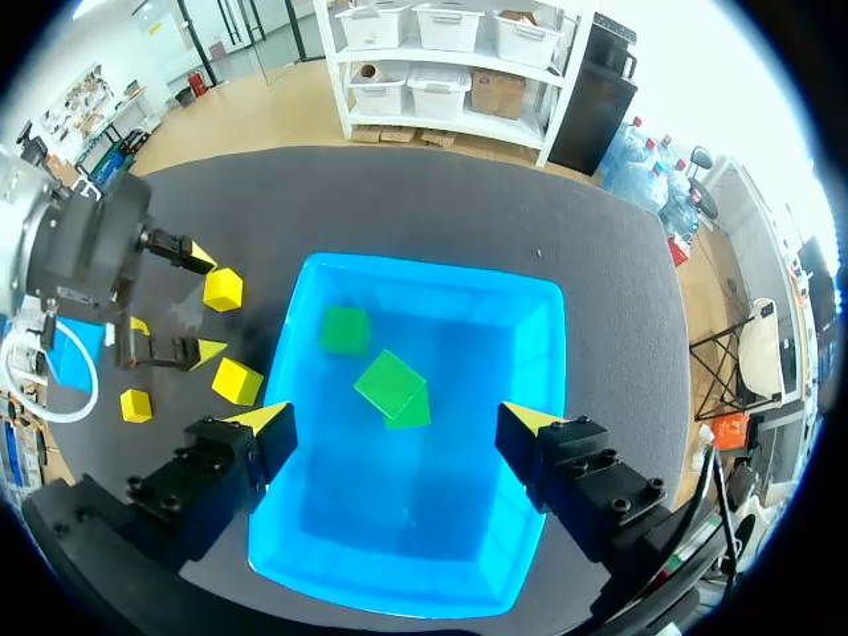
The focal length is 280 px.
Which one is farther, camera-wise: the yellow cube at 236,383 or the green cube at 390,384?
The yellow cube.
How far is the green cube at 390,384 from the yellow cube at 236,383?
Roughly 13.4 cm.
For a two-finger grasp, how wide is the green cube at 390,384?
Roughly 2.8 cm.
